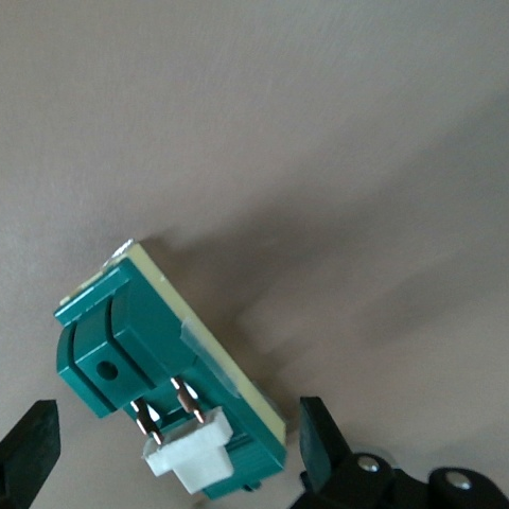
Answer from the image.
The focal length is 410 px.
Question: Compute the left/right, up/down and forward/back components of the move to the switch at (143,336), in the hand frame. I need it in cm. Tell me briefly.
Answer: That's 1.3 centimetres to the left, 3.1 centimetres up and 0.8 centimetres back.

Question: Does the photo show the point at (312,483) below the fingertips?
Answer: Yes.

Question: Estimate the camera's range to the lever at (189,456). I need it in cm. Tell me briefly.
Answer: The lever at (189,456) sits about 16.5 centimetres away.

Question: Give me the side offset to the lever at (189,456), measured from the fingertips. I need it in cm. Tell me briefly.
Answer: 0.4 centimetres to the right.

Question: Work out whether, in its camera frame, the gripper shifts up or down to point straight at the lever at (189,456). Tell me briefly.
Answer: Move down in the image.

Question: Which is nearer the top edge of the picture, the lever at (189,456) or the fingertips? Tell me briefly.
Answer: The fingertips are nearer the top of the picture than the lever at (189,456).

